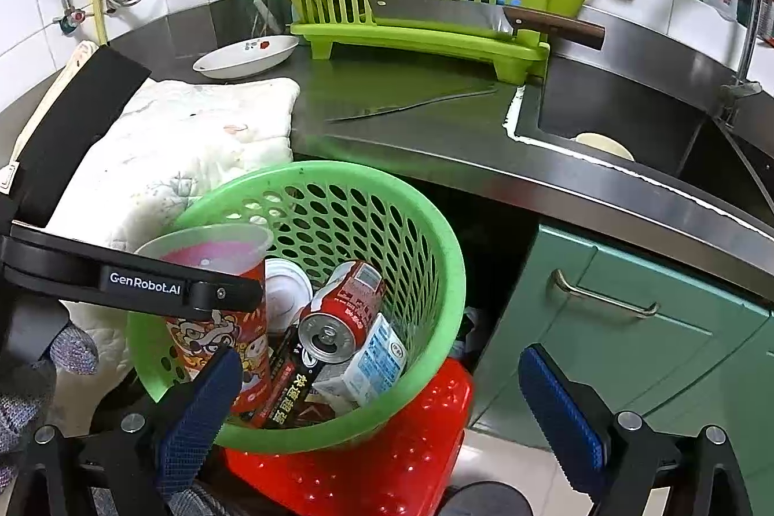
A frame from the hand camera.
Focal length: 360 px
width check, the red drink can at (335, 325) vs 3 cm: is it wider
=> Yes
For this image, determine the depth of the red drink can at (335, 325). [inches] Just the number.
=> 11.8
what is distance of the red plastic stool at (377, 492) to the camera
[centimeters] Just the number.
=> 35.0
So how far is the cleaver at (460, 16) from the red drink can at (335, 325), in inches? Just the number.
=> 15.0
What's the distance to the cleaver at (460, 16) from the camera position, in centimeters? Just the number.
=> 36.1
